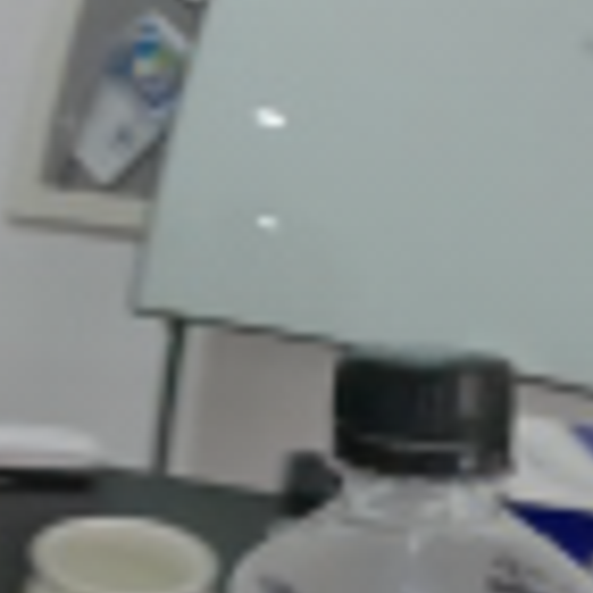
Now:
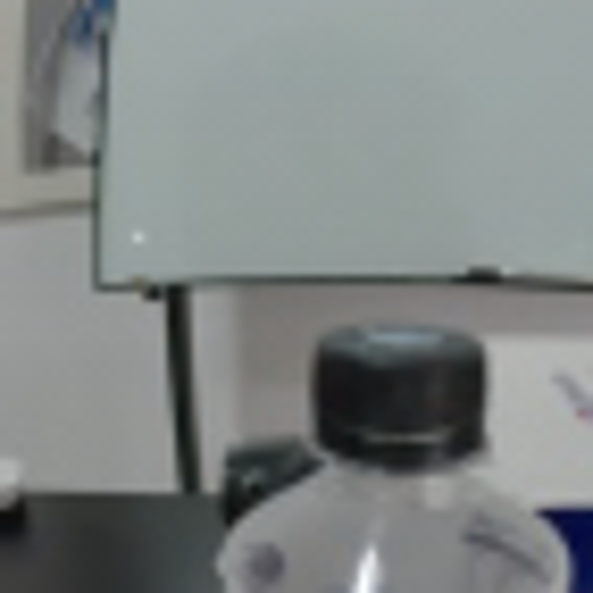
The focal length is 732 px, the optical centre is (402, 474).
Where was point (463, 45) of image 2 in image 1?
[462, 169]
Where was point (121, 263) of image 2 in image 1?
[157, 291]
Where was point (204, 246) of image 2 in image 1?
[230, 291]
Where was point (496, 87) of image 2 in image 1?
[481, 208]
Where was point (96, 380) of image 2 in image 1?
[66, 387]
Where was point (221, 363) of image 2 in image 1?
[186, 392]
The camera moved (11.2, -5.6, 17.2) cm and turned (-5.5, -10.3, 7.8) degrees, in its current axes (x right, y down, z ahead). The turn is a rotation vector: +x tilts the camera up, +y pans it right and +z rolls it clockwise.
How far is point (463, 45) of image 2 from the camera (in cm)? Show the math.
In image 1: (462, 169)
Lens distortion: too large to triangulate
Depth ~ 67.0 cm
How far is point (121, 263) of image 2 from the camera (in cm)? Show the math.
In image 1: (157, 291)
Lens distortion: too large to triangulate
Depth ~ 72.1 cm
